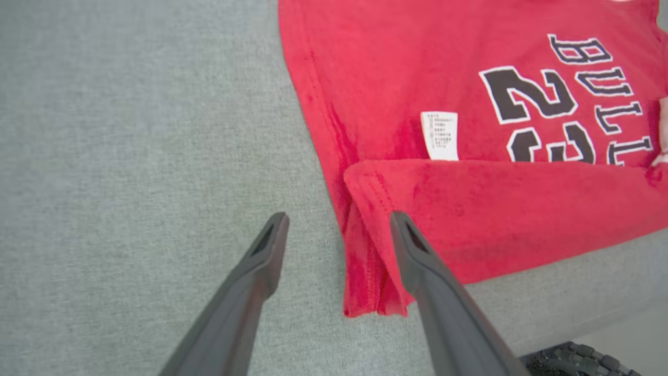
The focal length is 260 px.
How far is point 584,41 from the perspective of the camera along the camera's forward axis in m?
0.214

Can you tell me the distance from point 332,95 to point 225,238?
10.7 cm

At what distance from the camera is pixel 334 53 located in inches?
6.61

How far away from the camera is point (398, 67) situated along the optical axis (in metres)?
0.173

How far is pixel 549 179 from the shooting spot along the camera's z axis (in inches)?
6.03

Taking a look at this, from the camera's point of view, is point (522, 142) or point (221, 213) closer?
point (221, 213)

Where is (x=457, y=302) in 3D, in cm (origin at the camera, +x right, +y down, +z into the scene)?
(3.1, 2.6, 6.4)

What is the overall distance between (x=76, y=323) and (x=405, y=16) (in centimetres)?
27.8

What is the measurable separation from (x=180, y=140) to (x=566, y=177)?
23.7cm

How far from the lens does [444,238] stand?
0.143 meters

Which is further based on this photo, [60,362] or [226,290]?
[60,362]

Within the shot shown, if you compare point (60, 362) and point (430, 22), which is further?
point (430, 22)

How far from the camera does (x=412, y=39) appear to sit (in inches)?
7.09

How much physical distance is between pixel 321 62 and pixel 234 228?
118 millimetres

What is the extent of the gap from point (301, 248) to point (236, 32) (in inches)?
5.91

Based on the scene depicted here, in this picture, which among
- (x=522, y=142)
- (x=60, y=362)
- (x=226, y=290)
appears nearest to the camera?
(x=226, y=290)

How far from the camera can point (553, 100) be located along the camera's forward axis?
18.9 centimetres

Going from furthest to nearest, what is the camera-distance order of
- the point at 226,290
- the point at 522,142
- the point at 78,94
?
the point at 522,142, the point at 78,94, the point at 226,290

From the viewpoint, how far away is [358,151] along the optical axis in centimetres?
15.2

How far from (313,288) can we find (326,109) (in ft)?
0.349

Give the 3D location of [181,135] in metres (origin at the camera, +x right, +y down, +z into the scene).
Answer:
(-0.089, -0.037, 0.146)

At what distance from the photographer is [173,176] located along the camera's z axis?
141mm

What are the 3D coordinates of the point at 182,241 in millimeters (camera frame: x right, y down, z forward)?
(-83, 23, 136)
